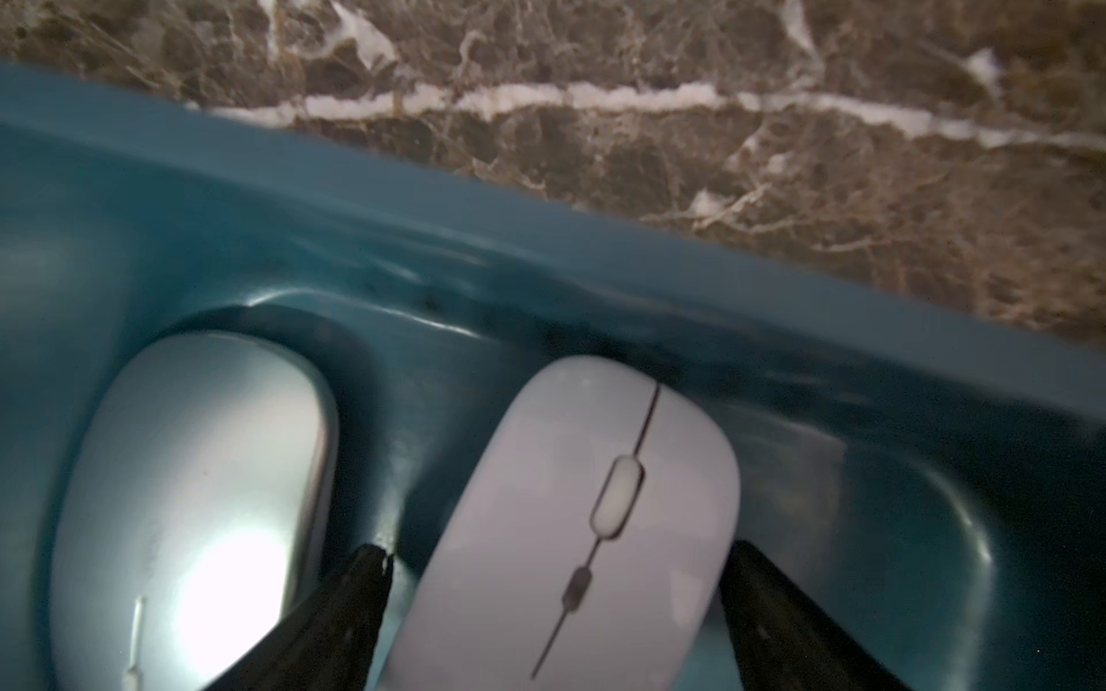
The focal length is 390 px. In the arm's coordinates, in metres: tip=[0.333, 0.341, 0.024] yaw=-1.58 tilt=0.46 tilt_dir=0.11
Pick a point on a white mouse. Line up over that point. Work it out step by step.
White mouse: pixel (575, 526)
Where the gripper would land: (551, 567)
Offset right in the image: about 0.006 m
Offset up in the image: about 0.019 m
Image right, in the arm's axes = (cos(yaw), sin(yaw)) = (cos(-1.58), sin(-1.58)) = (-0.009, -1.000)
Image up, in the arm's axes = (-sin(yaw), cos(yaw)) = (1.000, -0.009)
Move = offset right * image right + offset up * image up = 0.006 * (-0.009, -1.000) + 0.019 * (1.000, -0.009) = (0.019, -0.006) m
Goal = tip + move = (0.333, 0.341) + (0.019, -0.006) = (0.352, 0.335) m
Length of the move = sqrt(0.019^2 + (-0.006)^2) = 0.01992 m
Already lined up (within 0.02 m)? 0.01992 < 0.02, so yes
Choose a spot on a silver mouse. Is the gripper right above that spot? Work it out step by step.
Silver mouse: pixel (192, 508)
Where the gripper would land: (551, 567)
Offset right in the image: about -0.078 m
Offset up in the image: about 0.017 m
Image right, in the arm's axes = (cos(yaw), sin(yaw)) = (cos(-1.58), sin(-1.58)) = (-0.009, -1.000)
Image up, in the arm's axes = (-sin(yaw), cos(yaw)) = (1.000, -0.009)
Move = offset right * image right + offset up * image up = -0.078 * (-0.009, -1.000) + 0.017 * (1.000, -0.009) = (0.018, 0.078) m
Goal = tip + move = (0.333, 0.341) + (0.018, 0.078) = (0.351, 0.419) m
Length of the move = sqrt(0.018^2 + 0.078^2) = 0.080 m
Lined up (within 0.02 m)? 0.080 >= 0.02, so no
